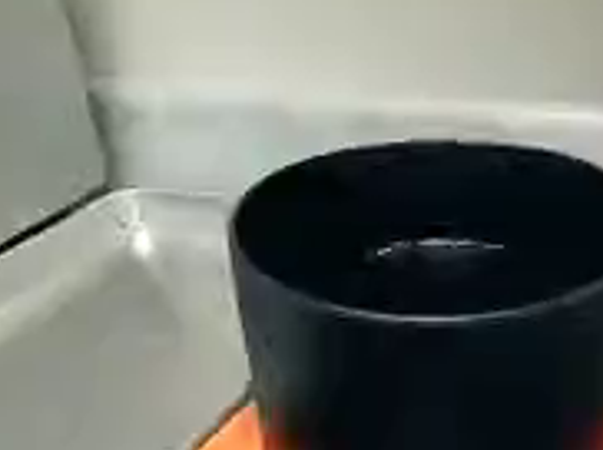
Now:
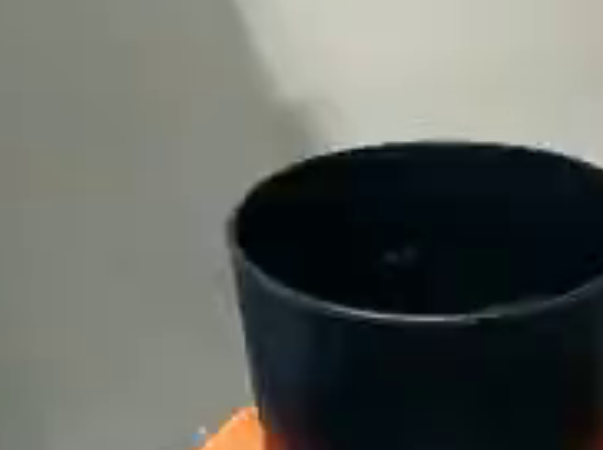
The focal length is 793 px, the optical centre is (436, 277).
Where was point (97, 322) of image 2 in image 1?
out of view
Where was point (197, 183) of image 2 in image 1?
out of view
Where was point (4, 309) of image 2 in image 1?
out of view
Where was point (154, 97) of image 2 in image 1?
out of view
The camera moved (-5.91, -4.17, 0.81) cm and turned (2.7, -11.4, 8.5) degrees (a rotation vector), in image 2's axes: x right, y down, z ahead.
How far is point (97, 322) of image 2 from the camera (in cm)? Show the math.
Match in image 1: out of view, so can't triangulate
Depth by eye ≈ 42.2 cm
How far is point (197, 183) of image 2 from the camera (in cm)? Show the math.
Match in image 1: out of view, so can't triangulate
Depth by eye ≈ 48.6 cm
